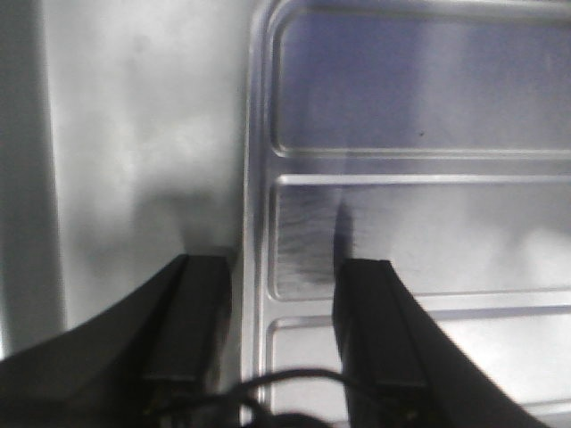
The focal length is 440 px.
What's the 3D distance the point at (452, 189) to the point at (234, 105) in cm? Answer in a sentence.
In the real scene, the point at (452, 189) and the point at (234, 105) are separated by 6.8 centimetres, point to point.
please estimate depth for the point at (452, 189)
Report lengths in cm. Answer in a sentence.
Measured from the camera, the point at (452, 189) is 12.7 centimetres away.
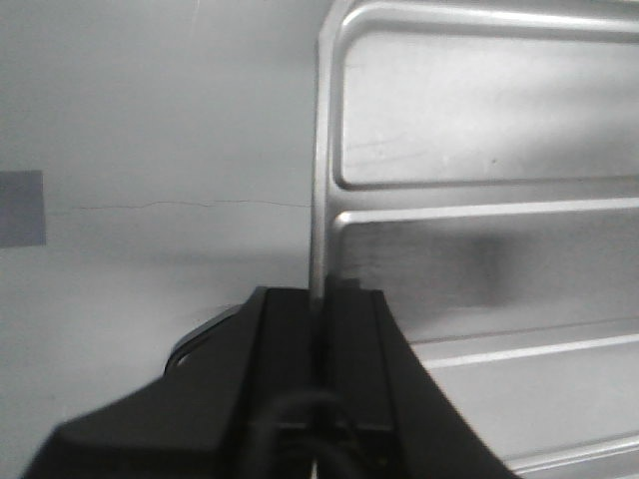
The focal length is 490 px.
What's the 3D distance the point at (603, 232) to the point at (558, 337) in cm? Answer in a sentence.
In the real scene, the point at (603, 232) and the point at (558, 337) are separated by 3.6 centimetres, point to point.
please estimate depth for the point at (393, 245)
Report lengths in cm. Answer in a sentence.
Measured from the camera, the point at (393, 245) is 13.8 centimetres away.
